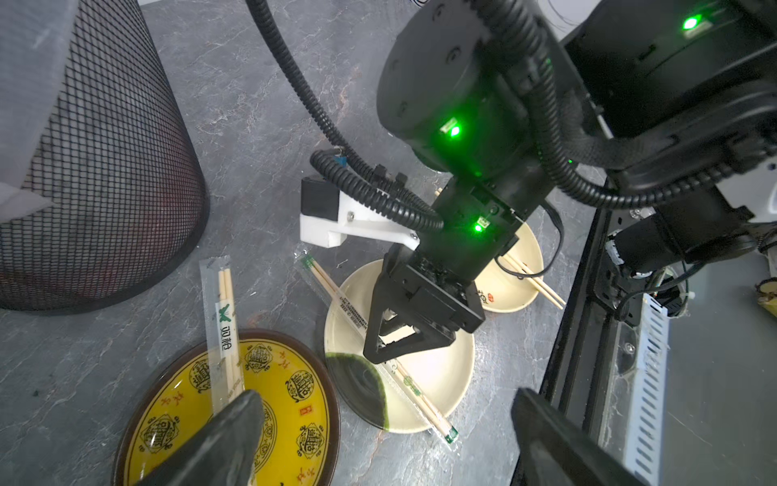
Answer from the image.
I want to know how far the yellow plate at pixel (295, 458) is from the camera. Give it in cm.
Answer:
~21.6 centimetres.
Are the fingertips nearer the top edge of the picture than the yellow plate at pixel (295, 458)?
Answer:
Yes.
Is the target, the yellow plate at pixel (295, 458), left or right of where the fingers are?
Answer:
Left.
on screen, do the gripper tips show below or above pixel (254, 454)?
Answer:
Above.
